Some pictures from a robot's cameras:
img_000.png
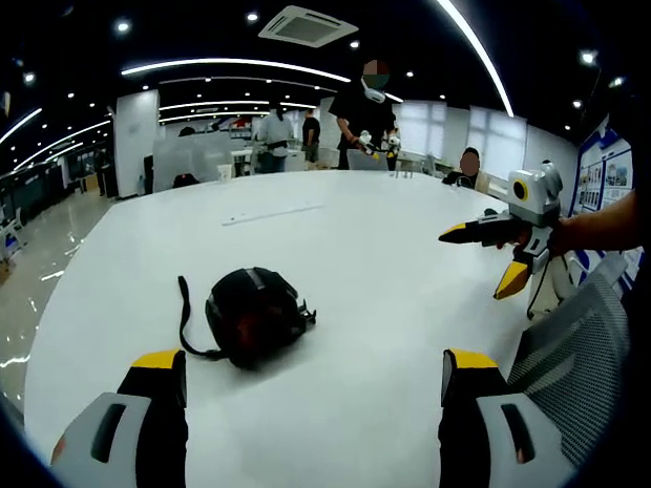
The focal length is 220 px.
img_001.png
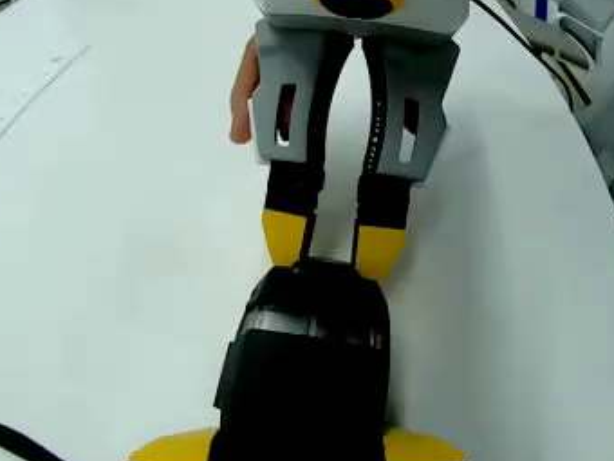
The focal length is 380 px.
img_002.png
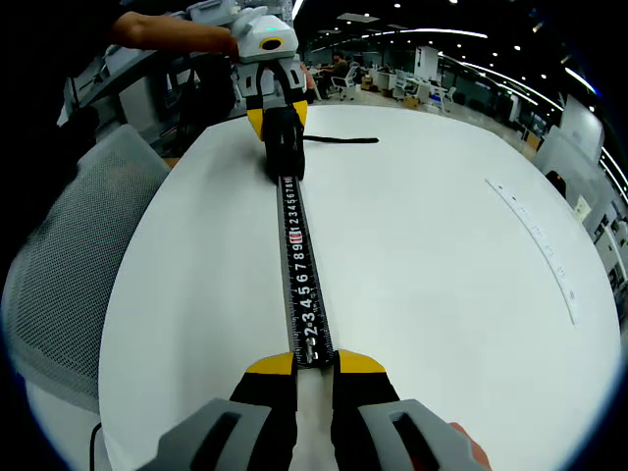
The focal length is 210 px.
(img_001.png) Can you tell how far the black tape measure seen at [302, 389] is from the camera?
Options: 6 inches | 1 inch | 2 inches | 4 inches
4 inches
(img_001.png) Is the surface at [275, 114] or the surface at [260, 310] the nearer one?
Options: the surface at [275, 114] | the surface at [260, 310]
the surface at [260, 310]
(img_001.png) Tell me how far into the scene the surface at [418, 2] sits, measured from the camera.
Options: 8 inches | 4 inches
4 inches
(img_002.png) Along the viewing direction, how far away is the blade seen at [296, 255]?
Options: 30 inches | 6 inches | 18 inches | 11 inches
6 inches
